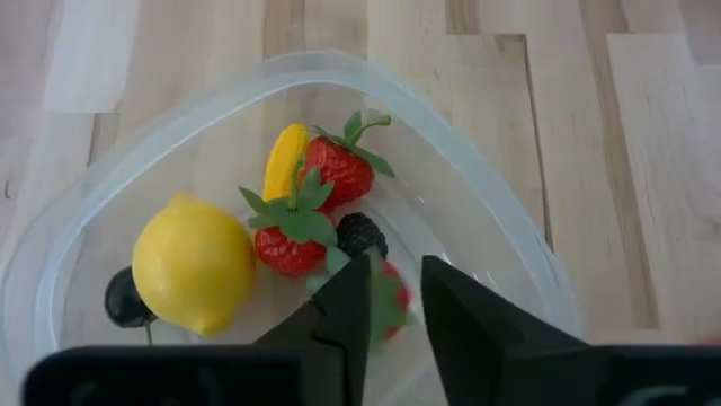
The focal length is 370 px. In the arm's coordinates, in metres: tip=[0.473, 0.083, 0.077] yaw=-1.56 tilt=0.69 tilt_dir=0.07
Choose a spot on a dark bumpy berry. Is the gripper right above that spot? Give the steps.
Dark bumpy berry: pixel (361, 235)
Where the gripper would land: (392, 291)
Error right in the picture ≈ -0.013 m
Error up in the picture ≈ 0.020 m
Picture right, in the arm's axes = (cos(yaw), sin(yaw)) = (cos(-1.56), sin(-1.56)) = (0.011, -1.000)
Picture up, in the arm's axes = (-sin(yaw), cos(yaw)) = (1.000, 0.011)
Move = error right × picture right + error up × picture up = -0.013 × (0.011, -1.000) + 0.020 × (1.000, 0.011) = (0.020, 0.013) m
Goal = tip + move = (0.473, 0.083) + (0.020, 0.013) = (0.493, 0.096) m
Length of the move = √(0.020² + 0.013²) = 0.024 m
Lined up (within 0.02 m)? 0.024 ≥ 0.02, so no
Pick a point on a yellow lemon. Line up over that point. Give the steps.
Yellow lemon: pixel (194, 263)
Where the gripper would land: (392, 291)
Error right in the picture ≈ -0.070 m
Error up in the picture ≈ 0.005 m
Picture right, in the arm's axes = (cos(yaw), sin(yaw)) = (cos(-1.56), sin(-1.56)) = (0.011, -1.000)
Picture up, in the arm's axes = (-sin(yaw), cos(yaw)) = (1.000, 0.011)
Move = error right × picture right + error up × picture up = -0.070 × (0.011, -1.000) + 0.005 × (1.000, 0.011) = (0.004, 0.070) m
Goal = tip + move = (0.473, 0.083) + (0.004, 0.070) = (0.477, 0.153) m
Length of the move = √(0.004² + 0.070²) = 0.070 m
Lined up before moving (within 0.02 m)? 0.070 ≥ 0.02, so no
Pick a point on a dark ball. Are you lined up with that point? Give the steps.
Dark ball: pixel (127, 298)
Where the gripper would land: (392, 291)
Error right in the picture ≈ -0.107 m
Error up in the picture ≈ -0.005 m
Picture right, in the arm's axes = (cos(yaw), sin(yaw)) = (cos(-1.56), sin(-1.56)) = (0.011, -1.000)
Picture up, in the arm's axes = (-sin(yaw), cos(yaw)) = (1.000, 0.011)
Move = error right × picture right + error up × picture up = -0.107 × (0.011, -1.000) + (-0.005) × (1.000, 0.011) = (-0.006, 0.107) m
Goal = tip + move = (0.473, 0.083) + (-0.006, 0.107) = (0.467, 0.190) m
Length of the move = √((-0.006)² + 0.107²) = 0.107 m
Lined up (within 0.02 m)? 0.107 ≥ 0.02, so no
